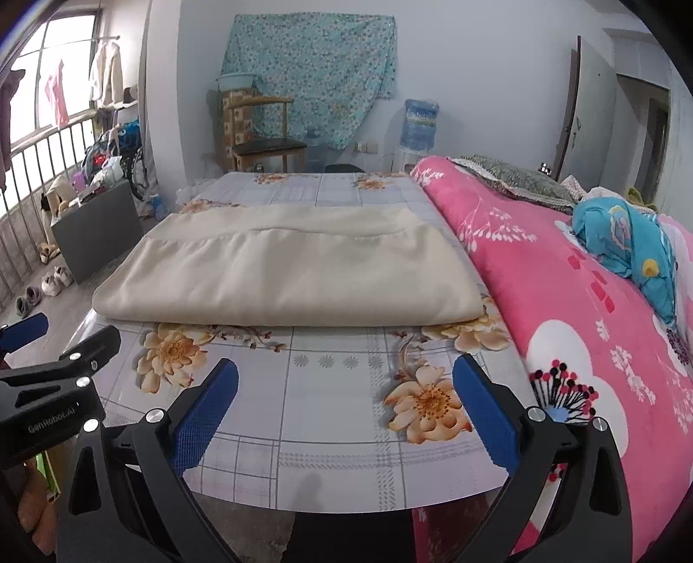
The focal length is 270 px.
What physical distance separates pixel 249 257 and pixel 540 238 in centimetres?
55.7

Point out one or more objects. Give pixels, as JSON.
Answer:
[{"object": "pink flowered blanket", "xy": [585, 303]}]

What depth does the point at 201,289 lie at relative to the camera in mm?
271

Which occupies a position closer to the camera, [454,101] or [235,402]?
[235,402]

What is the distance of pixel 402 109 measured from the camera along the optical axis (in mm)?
1661

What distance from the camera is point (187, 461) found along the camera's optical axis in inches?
2.45

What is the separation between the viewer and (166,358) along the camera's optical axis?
9.39 inches

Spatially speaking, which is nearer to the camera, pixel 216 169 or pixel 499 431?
pixel 499 431

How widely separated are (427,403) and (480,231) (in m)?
0.358

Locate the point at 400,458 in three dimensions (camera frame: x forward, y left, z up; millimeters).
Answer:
(183, -48, -142)

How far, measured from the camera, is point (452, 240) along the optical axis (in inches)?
17.12

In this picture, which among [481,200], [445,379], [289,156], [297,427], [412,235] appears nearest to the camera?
[297,427]

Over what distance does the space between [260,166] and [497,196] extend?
69.76 inches

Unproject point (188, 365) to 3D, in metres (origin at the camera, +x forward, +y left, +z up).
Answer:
(0.236, 0.161, -0.083)

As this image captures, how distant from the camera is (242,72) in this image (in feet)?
4.723

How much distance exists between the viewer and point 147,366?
22.7 centimetres

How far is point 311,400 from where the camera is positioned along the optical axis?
0.224 meters

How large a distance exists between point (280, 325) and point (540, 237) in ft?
1.776
